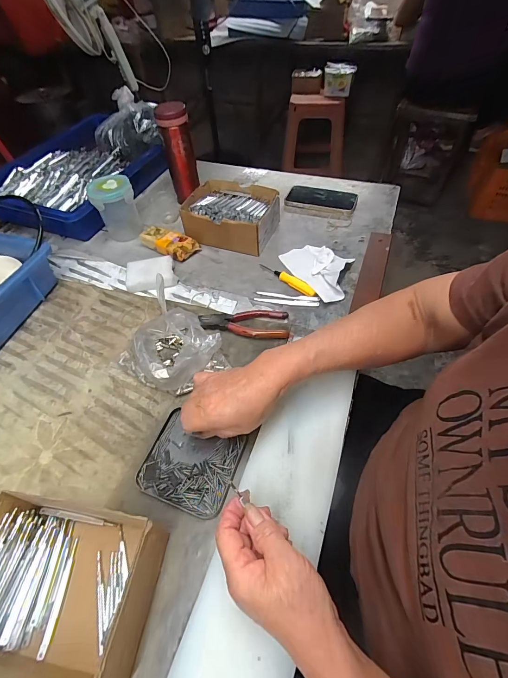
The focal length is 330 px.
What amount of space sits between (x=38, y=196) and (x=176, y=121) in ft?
1.030

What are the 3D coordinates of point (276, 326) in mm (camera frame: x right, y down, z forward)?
(34, -21, 492)

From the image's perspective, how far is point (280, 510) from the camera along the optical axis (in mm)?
335

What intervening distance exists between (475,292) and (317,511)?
25.6 cm

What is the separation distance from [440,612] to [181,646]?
0.209 m

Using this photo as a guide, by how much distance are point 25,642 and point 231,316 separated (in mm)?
389

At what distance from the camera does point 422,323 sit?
0.344 m

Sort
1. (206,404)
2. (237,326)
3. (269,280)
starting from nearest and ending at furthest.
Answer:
(206,404) → (237,326) → (269,280)

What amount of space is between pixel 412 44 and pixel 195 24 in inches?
36.73

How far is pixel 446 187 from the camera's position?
153.6 cm

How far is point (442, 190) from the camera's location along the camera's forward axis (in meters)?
1.537

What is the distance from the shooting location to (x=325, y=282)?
1.713 feet

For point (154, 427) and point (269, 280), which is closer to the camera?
point (154, 427)

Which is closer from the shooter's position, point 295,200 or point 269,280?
point 269,280

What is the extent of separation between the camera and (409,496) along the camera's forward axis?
284mm

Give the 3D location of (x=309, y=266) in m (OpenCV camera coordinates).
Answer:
(0.096, -0.127, 0.559)

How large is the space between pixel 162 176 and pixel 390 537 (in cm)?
78.5

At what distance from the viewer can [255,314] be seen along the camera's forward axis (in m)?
0.496

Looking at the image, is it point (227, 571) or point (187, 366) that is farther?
point (187, 366)

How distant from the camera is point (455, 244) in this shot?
136.6 centimetres

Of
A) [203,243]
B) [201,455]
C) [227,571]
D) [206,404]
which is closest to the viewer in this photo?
[227,571]

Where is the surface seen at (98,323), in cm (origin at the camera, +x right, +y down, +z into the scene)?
(-24.8, -2.7, 51.4)

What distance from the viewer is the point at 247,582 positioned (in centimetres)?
24.2
